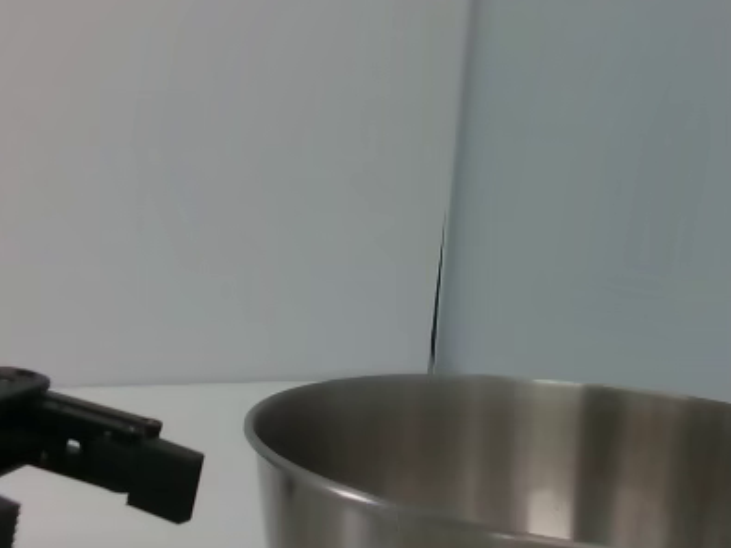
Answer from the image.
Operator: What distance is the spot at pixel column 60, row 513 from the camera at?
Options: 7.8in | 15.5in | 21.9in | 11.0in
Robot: 21.9in
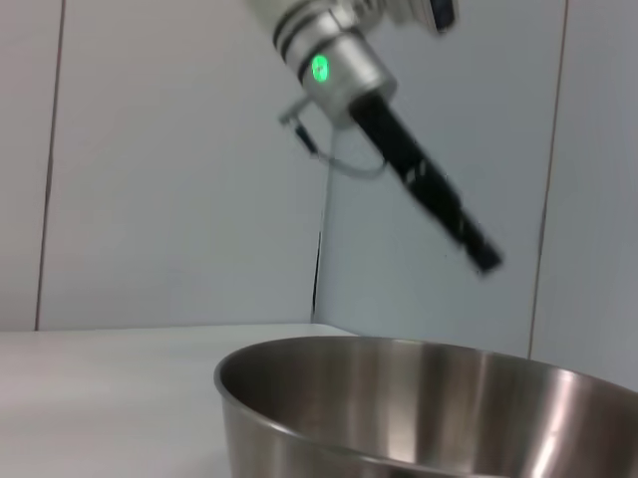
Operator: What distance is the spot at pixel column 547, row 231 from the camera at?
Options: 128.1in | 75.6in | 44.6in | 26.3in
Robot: 26.3in
